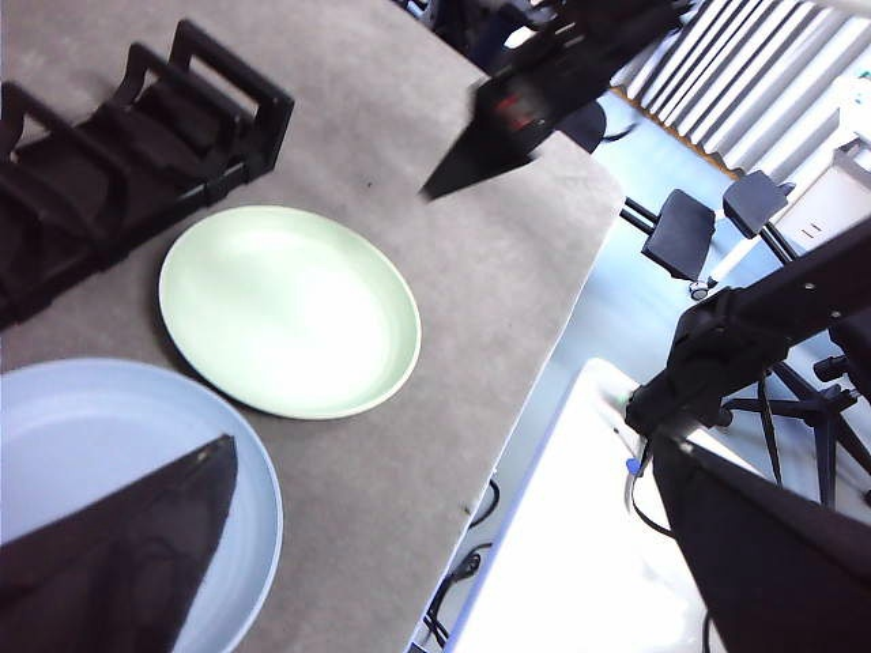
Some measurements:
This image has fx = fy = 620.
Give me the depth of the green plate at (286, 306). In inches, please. 19.5
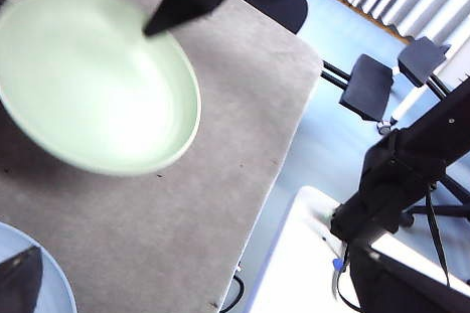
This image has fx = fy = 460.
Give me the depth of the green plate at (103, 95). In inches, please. 18.0
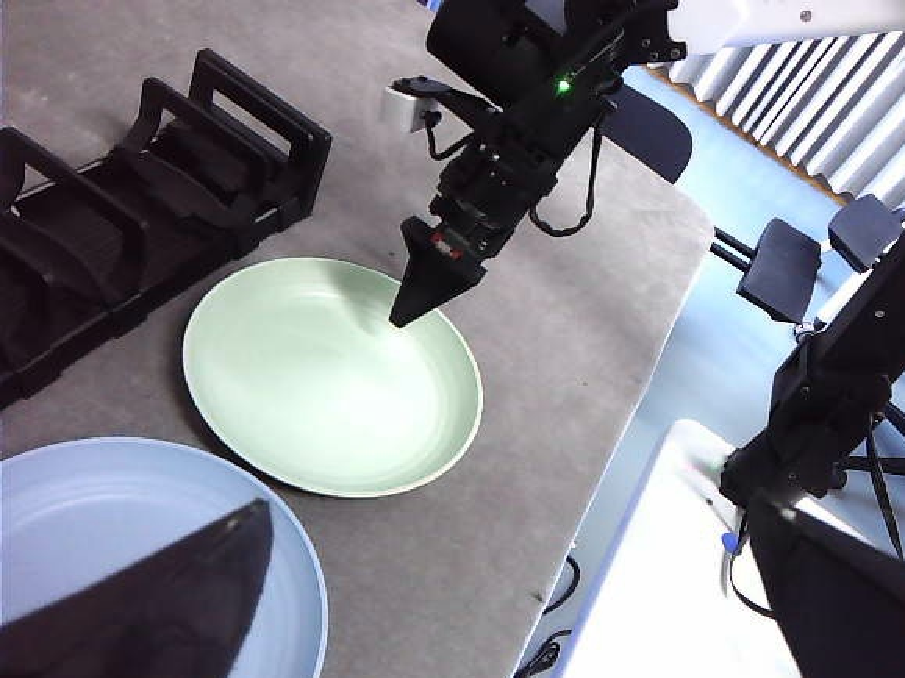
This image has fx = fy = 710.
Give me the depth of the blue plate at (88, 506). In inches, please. 14.7
